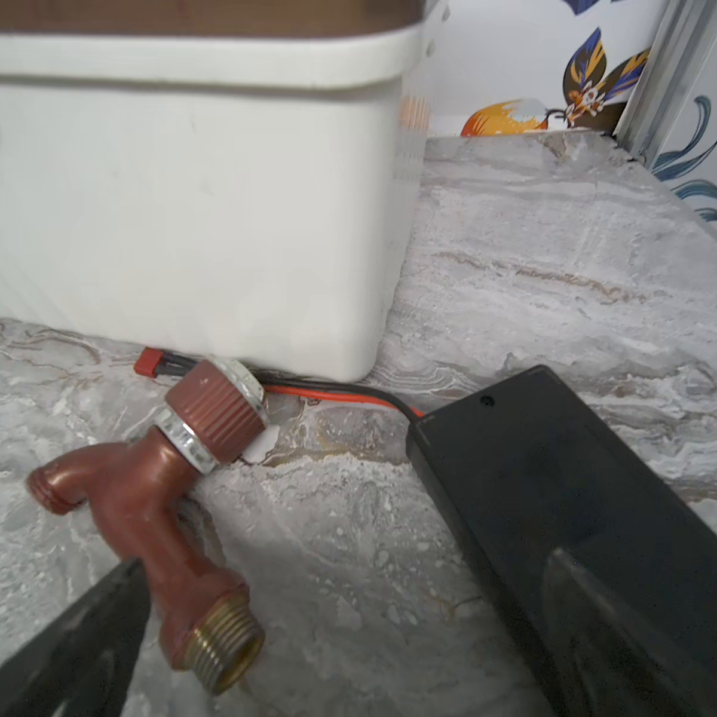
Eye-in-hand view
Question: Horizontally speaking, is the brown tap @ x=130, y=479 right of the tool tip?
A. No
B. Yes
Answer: A. No

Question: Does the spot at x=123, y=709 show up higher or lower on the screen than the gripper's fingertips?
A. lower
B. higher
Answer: A. lower

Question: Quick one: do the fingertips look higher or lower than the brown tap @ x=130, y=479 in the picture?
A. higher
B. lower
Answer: B. lower

